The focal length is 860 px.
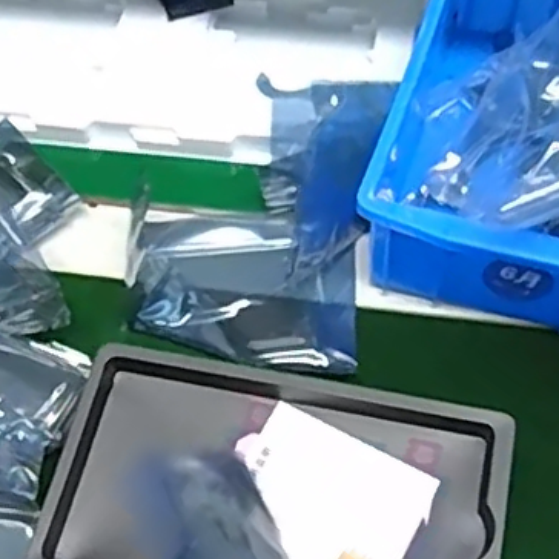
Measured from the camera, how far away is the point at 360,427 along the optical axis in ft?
1.045

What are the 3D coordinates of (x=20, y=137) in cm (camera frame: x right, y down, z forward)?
(-13.2, -7.2, 45.4)

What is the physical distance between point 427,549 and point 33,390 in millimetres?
176

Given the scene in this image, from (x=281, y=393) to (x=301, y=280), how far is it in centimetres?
8.2

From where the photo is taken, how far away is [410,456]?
31.2cm

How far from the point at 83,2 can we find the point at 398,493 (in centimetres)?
34.6

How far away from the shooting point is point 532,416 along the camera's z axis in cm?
36.0

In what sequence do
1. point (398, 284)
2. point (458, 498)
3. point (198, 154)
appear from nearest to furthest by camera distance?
point (458, 498), point (398, 284), point (198, 154)

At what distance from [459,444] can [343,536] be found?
2.19 inches

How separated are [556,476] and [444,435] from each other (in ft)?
0.198

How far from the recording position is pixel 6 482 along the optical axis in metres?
0.340

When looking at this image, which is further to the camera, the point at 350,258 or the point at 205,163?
the point at 205,163

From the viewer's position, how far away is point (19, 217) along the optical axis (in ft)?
1.352

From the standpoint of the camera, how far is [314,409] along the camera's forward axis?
32.3 cm

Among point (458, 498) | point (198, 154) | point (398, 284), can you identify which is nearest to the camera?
point (458, 498)

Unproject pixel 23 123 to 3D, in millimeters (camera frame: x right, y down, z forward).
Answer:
(-131, -79, 454)

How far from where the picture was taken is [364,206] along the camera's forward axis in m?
0.346

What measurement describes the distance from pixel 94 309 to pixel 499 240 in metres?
0.178

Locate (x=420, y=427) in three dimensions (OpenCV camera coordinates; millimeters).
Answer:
(53, 56, 317)

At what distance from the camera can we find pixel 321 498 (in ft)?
1.008

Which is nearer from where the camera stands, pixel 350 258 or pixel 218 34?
pixel 350 258

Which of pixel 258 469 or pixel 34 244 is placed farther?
pixel 34 244

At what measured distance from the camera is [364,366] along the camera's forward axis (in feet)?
1.222
